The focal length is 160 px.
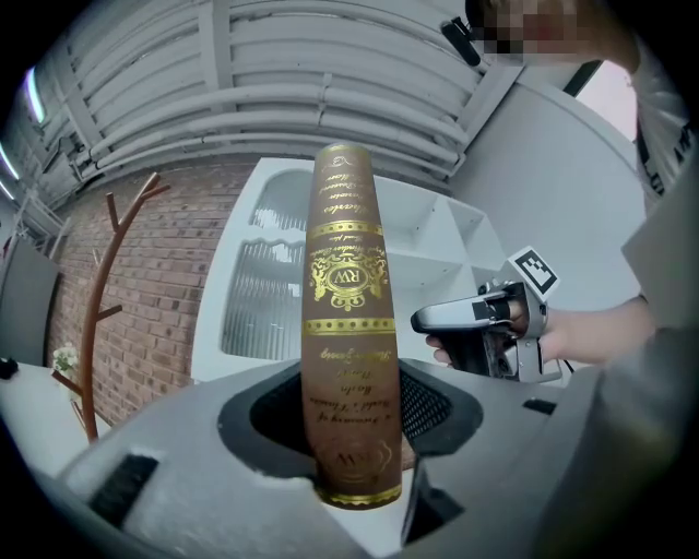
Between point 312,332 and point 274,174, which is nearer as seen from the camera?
point 312,332

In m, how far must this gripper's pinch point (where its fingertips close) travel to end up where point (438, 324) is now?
0.095

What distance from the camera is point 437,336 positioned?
187 mm

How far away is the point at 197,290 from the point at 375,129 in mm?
1281

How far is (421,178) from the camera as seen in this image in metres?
1.200

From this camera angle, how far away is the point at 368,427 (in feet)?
0.227

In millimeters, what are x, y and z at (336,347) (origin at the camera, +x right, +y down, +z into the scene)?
(-7, 36, 82)

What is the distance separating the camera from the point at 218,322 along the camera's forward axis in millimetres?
262

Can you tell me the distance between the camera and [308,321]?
0.094m

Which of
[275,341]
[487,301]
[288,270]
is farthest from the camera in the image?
[288,270]

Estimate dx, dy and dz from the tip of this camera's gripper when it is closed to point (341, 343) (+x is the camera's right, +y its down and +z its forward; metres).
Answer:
(-0.013, -0.020, -0.027)

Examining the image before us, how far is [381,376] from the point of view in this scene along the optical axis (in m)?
0.080

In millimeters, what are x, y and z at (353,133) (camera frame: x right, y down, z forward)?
(22, -964, 884)

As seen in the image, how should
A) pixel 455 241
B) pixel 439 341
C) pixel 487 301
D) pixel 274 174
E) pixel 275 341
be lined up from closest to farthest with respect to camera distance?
1. pixel 487 301
2. pixel 439 341
3. pixel 275 341
4. pixel 274 174
5. pixel 455 241

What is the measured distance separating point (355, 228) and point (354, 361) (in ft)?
0.253

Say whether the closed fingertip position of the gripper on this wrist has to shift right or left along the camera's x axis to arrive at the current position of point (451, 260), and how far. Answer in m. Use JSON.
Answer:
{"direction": "right", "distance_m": 0.306}

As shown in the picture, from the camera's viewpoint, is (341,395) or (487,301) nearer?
(341,395)

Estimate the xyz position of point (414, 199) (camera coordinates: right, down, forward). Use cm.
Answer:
(26.3, -32.7, 61.1)

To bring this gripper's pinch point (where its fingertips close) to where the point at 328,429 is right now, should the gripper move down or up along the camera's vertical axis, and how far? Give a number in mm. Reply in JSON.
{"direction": "down", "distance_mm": 28}

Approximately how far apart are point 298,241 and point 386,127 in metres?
1.029

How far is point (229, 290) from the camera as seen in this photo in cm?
29.1

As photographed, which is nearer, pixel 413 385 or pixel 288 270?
pixel 413 385

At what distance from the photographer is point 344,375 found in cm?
7.7

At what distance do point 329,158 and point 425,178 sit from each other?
4.886ft

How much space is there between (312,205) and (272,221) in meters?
0.320

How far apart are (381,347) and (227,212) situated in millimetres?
974

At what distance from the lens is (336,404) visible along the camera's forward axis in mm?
73
